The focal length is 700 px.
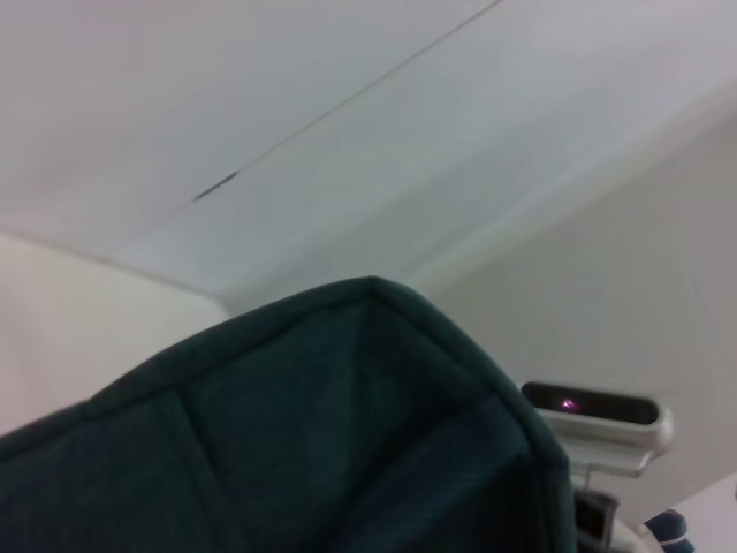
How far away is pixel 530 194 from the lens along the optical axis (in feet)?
3.804

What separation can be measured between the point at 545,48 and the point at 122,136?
1.365 ft

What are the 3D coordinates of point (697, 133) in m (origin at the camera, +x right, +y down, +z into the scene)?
(0.663, -0.290, 1.400)

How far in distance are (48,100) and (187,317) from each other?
366 mm

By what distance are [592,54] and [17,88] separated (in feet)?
1.916

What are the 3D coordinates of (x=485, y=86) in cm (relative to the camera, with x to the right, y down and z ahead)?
(12.1, -18.8, 68.6)

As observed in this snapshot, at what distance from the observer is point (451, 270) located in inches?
54.95

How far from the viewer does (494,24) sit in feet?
1.914

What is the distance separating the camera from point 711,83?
1.107 meters

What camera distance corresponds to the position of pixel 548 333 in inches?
57.95

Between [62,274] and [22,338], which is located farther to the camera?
[62,274]

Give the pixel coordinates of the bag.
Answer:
(288, 439)

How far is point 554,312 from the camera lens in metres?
1.475

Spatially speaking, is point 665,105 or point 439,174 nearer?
point 439,174

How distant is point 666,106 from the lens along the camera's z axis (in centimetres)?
109.5

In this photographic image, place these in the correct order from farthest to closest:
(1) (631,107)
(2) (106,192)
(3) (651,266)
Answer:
(3) (651,266) > (1) (631,107) > (2) (106,192)

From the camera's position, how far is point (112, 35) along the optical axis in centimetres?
37.8

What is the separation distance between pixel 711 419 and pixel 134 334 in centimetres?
121.3
